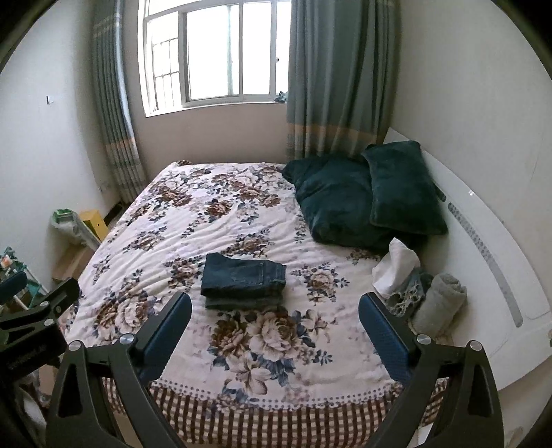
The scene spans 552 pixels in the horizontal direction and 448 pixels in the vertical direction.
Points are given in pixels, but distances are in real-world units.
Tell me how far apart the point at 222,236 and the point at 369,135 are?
4.797 feet

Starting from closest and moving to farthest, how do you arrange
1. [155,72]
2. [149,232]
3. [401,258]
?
[401,258], [149,232], [155,72]

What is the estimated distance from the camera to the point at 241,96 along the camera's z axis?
162.3 centimetres

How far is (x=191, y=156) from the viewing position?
1950 millimetres

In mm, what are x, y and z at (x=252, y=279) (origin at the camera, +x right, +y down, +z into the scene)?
(-81, 168, 769)

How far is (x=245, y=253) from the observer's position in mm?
986

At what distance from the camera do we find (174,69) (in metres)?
1.459

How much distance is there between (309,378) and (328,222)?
2.242 feet

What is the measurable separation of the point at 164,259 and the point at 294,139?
1.376m

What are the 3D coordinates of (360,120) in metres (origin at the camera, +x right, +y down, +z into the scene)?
(0.715, -0.950, 1.491)

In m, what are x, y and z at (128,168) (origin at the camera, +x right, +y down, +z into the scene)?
(-1.619, -0.722, 1.867)

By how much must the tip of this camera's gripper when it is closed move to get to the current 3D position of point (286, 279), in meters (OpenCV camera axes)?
(0.048, 0.154, 0.754)

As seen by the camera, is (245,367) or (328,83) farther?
(328,83)

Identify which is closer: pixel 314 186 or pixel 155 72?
pixel 314 186

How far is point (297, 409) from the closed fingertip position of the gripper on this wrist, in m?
0.630

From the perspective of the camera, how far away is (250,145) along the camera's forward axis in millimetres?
1852

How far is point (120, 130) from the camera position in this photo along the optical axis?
1.576 metres

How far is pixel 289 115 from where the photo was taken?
5.099 ft

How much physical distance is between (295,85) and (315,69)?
21.8cm

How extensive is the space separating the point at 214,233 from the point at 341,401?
95.6 cm

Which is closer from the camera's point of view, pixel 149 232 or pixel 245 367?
pixel 245 367

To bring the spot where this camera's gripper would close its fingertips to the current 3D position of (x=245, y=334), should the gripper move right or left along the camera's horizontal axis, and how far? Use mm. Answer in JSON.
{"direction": "left", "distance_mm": 104}

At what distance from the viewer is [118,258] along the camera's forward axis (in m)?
0.915

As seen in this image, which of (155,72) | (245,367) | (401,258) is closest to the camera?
(245,367)

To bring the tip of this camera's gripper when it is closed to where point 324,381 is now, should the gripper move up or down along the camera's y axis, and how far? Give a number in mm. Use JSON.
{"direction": "down", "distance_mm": 448}

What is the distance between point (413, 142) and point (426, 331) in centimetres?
112.2

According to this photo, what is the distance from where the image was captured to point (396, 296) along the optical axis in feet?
2.487
